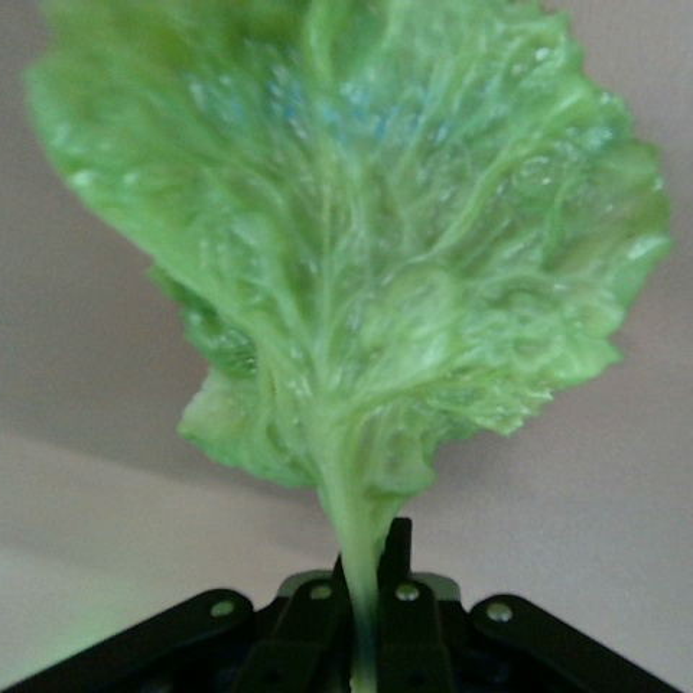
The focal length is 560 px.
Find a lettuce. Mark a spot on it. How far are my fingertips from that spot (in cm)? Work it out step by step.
Where the fingertips would meet: pixel (383, 552), depth ≈ 16.4 cm
Lettuce: pixel (397, 217), depth ≈ 10.1 cm
Ahead = object depth − fingertip depth = 10.1 − 16.4 = -6.3 cm
Right of the fingertips ≈ 0.7 cm
Down from the fingertips ≈ -8.3 cm
Total distance = √(ahead² + right² + down²) = √((-6.3)² + 0.7² + (-8.3)²) = 10.4 cm
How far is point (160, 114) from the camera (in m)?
0.09
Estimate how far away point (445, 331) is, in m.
0.11
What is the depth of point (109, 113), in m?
0.09
